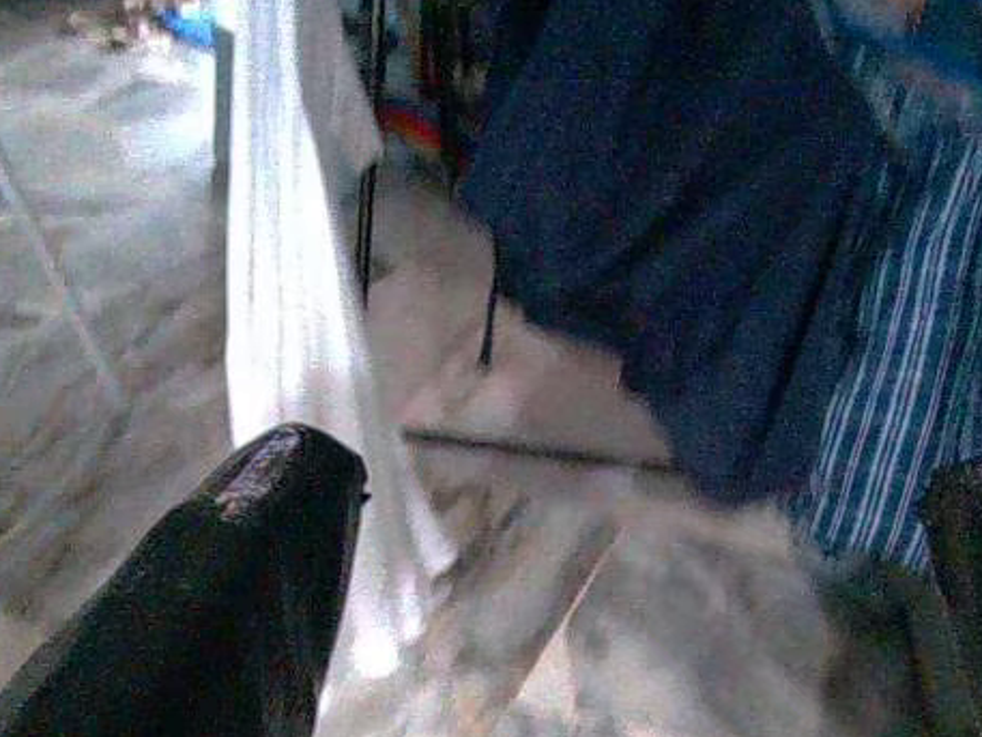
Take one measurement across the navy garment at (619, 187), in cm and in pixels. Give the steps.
Actual span ≈ 25.5 cm
Edge pixels: (480, 147), (870, 261)
Span in the image = √((870 − 480)² + (261 − 147)²) = 406 px
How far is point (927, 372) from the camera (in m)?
0.555
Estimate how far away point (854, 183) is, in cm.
47.4
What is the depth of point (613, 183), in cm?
52.2
